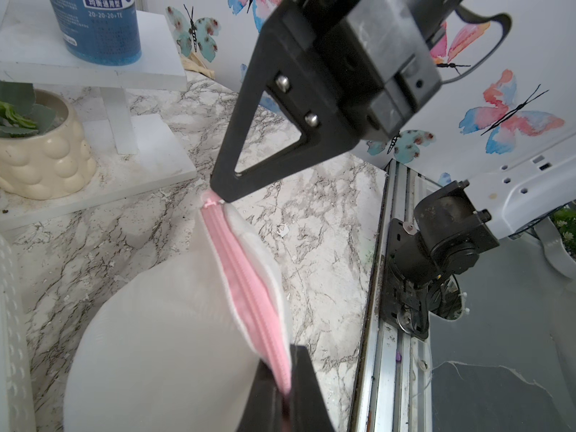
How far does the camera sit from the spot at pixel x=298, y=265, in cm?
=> Estimated at 35.3 cm.
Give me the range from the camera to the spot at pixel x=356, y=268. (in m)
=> Close to 0.383 m.
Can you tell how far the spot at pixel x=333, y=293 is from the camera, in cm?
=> Its depth is about 34.4 cm.
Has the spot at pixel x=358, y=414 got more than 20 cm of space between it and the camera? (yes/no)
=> yes
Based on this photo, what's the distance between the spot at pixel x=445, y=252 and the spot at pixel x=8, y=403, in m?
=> I get 0.403 m.
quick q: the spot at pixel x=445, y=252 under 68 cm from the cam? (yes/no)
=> yes
